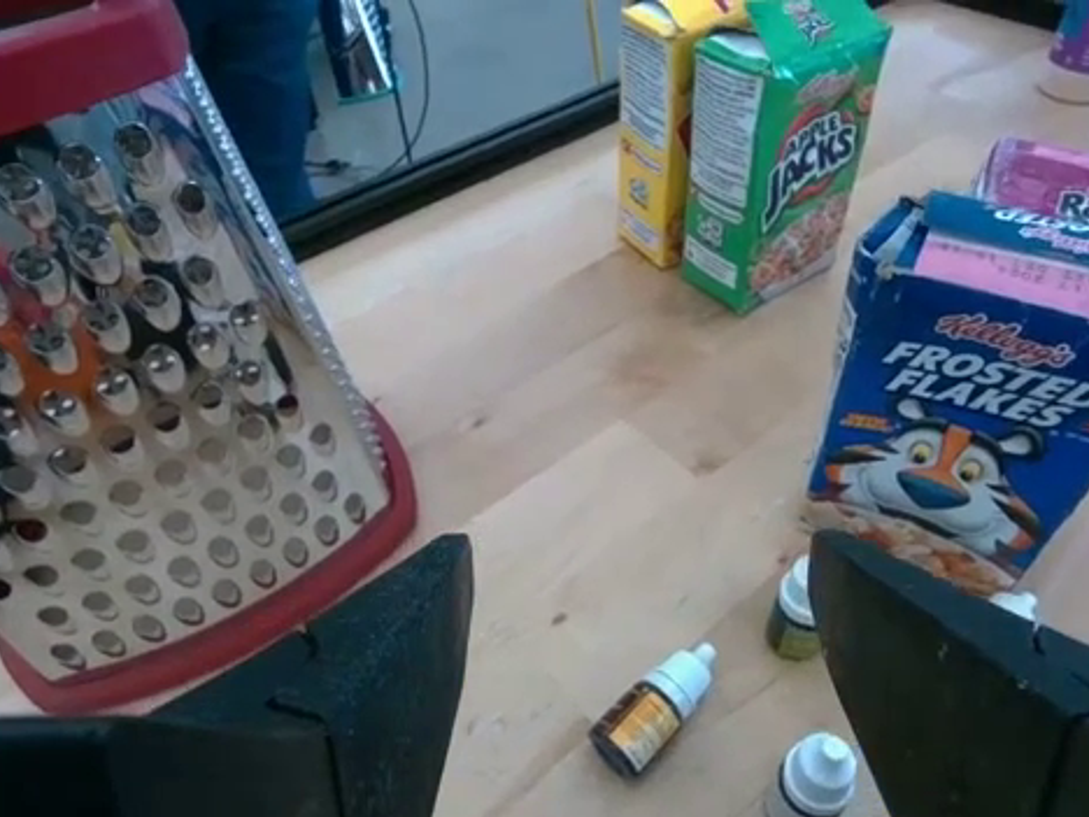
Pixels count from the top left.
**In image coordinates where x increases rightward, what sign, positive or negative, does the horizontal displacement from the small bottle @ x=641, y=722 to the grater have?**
Negative

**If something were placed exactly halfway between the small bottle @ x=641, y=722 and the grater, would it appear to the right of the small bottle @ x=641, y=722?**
No

